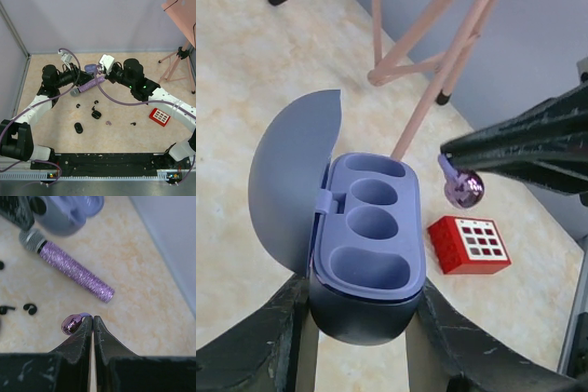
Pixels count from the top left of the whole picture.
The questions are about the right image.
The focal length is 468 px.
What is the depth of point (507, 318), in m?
0.58
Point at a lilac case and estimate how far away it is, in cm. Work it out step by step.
Position in the image: (370, 232)
Edge pixels: (276, 118), (412, 315)
Size in pixels = √((412 - 276)² + (315 - 118)²) = 239 px
Actual size ≈ 6.1 cm
Distance = focal length × actual size / size in pixels = 468 × 6.1 / 239 = 11.9 cm
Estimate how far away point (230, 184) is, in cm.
44.2
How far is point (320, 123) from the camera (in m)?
0.12
